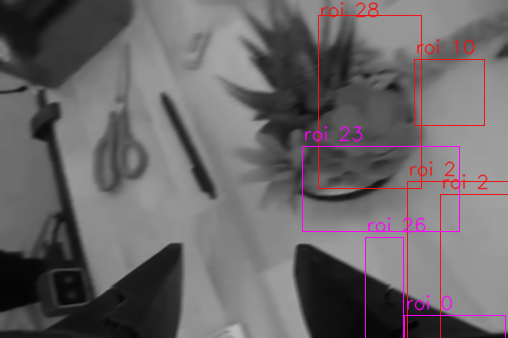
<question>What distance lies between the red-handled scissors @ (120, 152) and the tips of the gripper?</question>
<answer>Around 13.3 inches</answer>
